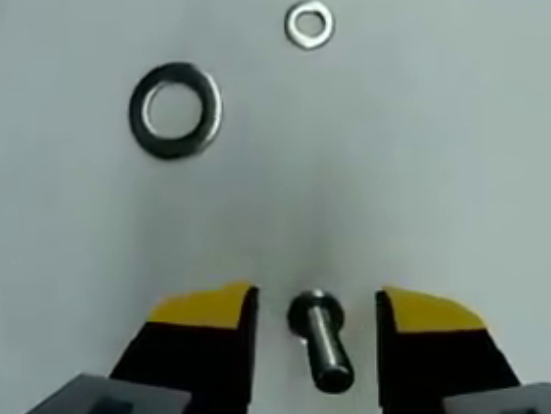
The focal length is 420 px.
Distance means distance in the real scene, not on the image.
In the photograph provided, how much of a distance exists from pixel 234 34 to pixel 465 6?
0.10 metres

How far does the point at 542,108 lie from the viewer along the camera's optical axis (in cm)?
14.6

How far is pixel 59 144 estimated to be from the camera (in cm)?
15.0

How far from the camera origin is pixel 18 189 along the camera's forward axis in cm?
15.1

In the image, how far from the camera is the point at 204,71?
147mm

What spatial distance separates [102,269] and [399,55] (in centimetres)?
14.1

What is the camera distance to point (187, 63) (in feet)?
0.48

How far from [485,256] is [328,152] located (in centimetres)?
7.4

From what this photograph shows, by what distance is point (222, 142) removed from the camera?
14.8 centimetres

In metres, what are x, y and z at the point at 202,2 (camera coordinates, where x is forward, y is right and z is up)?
(0.147, -0.030, 0.078)

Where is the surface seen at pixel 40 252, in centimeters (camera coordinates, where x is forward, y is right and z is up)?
(15.1, -9.5, -2.3)

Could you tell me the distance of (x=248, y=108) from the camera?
0.485ft

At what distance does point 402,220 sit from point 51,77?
15.0cm

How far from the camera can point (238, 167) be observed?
0.15 metres

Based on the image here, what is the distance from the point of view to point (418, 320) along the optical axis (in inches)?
3.50

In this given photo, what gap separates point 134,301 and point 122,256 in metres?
0.02

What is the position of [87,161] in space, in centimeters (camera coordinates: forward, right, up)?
(15.0, -7.3, 1.4)

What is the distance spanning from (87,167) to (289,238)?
0.266 ft
